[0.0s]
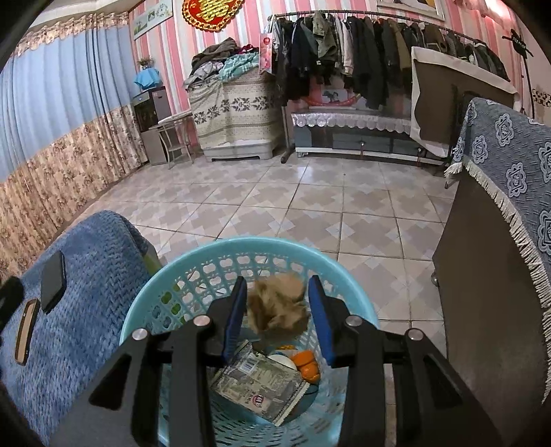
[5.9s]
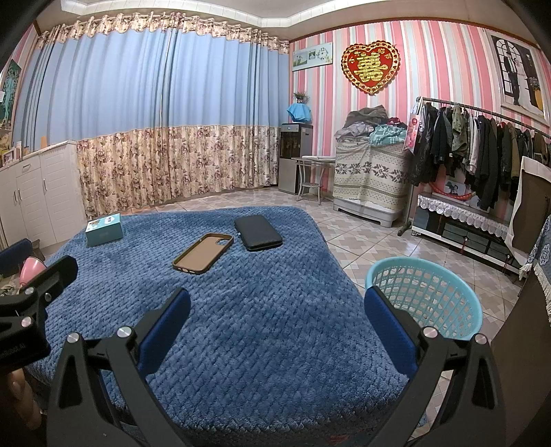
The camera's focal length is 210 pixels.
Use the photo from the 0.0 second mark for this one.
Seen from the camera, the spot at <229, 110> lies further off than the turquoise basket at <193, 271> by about 137.1 cm.
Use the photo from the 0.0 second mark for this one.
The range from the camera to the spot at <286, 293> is 11.8 cm.
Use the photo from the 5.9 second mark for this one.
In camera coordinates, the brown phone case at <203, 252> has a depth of 41.8 cm.
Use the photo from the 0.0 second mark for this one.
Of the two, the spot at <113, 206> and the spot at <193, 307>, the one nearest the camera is the spot at <193, 307>.
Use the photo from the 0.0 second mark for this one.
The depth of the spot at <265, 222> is 111.5 cm.
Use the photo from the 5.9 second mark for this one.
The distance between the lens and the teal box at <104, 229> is 40.8 cm.
